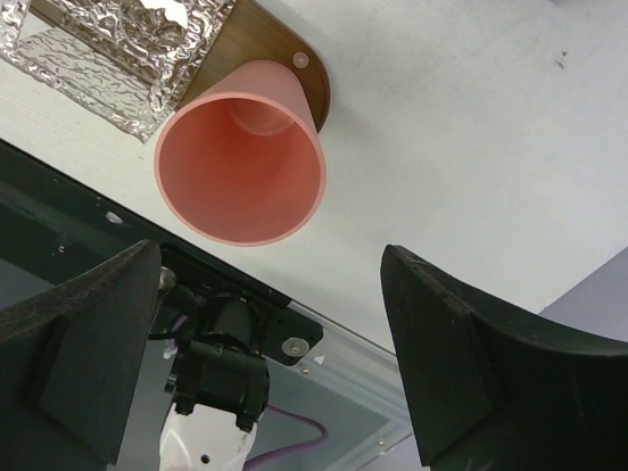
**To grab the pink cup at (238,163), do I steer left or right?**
left

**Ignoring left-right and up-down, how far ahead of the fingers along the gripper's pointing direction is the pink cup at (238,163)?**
~13.8 centimeters

